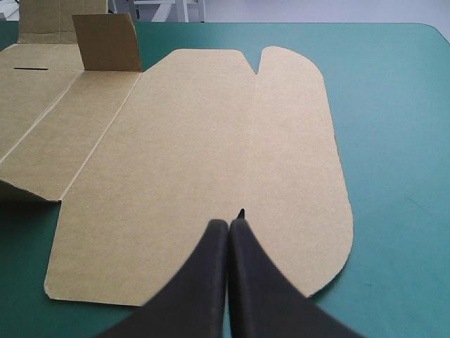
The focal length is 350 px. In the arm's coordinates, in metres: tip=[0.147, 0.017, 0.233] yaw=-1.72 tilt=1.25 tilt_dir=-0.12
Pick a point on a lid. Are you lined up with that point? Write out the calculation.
Lid: at (197, 141)
Where the gripper would land if lowered straight down: below the picture
Error right in the picture ≈ -0.043 m
Error up in the picture ≈ 0.250 m
Picture right, in the arm's axes = (cos(yaw), sin(yaw)) = (cos(-1.72), sin(-1.72)) = (-0.149, -0.989)
Picture up, in the arm's axes = (-sin(yaw), cos(yaw)) = (0.989, -0.149)
Move = error right · picture right + error up · picture up = -0.043 · (-0.149, -0.989) + 0.250 · (0.989, -0.149) = (0.254, 0.005) m
Goal = tip + move = (0.147, 0.017) + (0.254, 0.005) = (0.401, 0.022) m
Distance to move = √(0.254² + 0.005²) = 0.254 m
Lined up (within 0.02 m)? 0.254 ≥ 0.02, so no
